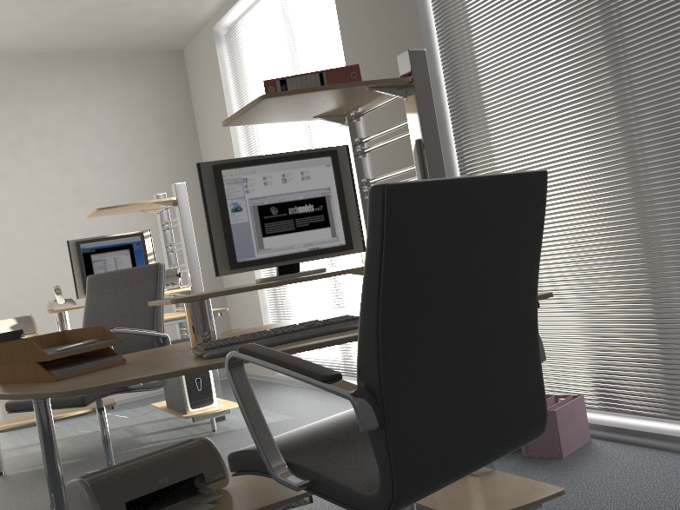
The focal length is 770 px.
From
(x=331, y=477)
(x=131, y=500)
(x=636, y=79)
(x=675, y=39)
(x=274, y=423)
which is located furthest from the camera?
(x=274, y=423)

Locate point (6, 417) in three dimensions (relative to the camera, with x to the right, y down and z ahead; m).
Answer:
(-2.61, 1.28, 6.16)

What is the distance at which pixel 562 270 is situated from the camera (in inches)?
132

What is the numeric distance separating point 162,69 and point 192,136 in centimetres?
63

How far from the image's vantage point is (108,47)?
21.8 feet

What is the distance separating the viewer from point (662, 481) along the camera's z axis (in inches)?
100

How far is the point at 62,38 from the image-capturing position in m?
6.24

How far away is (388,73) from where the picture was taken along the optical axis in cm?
419

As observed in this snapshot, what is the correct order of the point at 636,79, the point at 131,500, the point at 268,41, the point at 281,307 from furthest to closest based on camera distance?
the point at 281,307
the point at 268,41
the point at 636,79
the point at 131,500

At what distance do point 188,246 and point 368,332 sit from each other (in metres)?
3.80

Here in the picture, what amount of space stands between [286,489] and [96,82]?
17.3ft

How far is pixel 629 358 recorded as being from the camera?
3.08 m

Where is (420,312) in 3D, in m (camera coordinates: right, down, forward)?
(0.15, 0.10, 1.39)

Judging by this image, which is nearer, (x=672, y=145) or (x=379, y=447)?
(x=379, y=447)

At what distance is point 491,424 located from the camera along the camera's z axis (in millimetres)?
1537

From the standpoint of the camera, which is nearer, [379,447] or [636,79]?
[379,447]

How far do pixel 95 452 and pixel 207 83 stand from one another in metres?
3.28

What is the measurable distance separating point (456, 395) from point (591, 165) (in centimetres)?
193

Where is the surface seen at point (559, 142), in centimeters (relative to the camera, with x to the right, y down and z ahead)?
(93, -48, 324)

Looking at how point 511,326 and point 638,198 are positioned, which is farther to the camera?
point 638,198

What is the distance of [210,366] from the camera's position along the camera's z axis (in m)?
1.86

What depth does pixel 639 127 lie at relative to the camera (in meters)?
2.88

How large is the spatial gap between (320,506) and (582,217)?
1.58 meters
